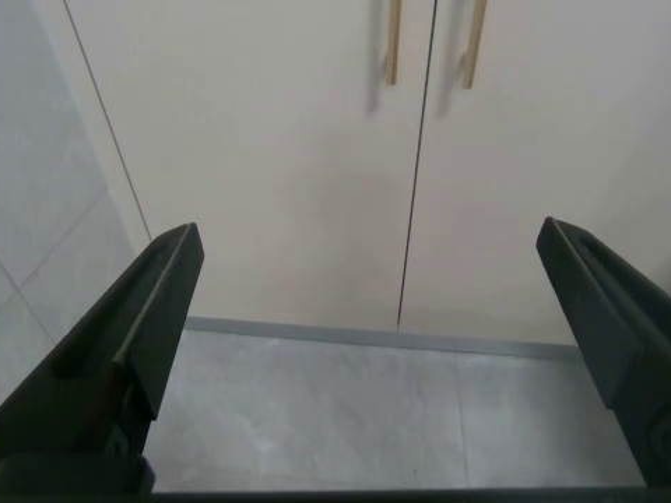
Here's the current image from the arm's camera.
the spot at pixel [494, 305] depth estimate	79.0 cm
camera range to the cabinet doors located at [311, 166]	62.6 cm
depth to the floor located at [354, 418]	84.4 cm
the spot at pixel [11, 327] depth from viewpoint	49.7 cm
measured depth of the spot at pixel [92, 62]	54.5 cm
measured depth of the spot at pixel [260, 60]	53.2 cm
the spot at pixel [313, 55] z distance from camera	52.3 cm
